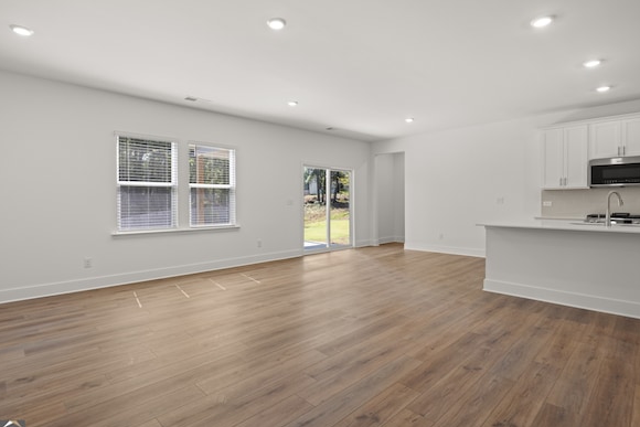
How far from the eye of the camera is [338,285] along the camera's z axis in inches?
189

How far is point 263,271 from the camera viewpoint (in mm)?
5676

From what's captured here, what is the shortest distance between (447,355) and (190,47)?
147 inches

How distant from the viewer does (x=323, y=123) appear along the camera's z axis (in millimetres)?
6726

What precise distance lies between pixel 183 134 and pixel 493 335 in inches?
202

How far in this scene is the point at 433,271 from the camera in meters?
5.68

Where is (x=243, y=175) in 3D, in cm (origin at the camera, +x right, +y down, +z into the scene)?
(-147, -72, 625)

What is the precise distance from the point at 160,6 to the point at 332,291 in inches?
142

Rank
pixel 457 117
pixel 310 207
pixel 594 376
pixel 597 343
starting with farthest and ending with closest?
pixel 310 207
pixel 457 117
pixel 597 343
pixel 594 376

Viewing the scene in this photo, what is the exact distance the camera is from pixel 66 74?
13.0 feet

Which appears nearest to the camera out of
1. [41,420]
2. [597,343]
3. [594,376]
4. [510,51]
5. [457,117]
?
[41,420]

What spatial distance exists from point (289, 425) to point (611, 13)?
4000 millimetres

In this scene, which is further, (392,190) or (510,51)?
(392,190)

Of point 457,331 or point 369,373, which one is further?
point 457,331

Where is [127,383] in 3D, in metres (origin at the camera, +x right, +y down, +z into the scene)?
(-1.29, 1.14, 2.18)

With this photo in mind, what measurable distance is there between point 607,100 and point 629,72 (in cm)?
147

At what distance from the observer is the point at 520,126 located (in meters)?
6.57

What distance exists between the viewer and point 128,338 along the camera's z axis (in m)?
2.91

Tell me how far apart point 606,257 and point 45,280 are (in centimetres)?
666

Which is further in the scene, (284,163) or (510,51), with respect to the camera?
(284,163)

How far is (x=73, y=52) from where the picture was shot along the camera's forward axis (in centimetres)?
337

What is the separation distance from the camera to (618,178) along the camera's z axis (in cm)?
529

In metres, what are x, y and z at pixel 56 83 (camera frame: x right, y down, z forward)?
(-3.47, -1.72, 4.19)
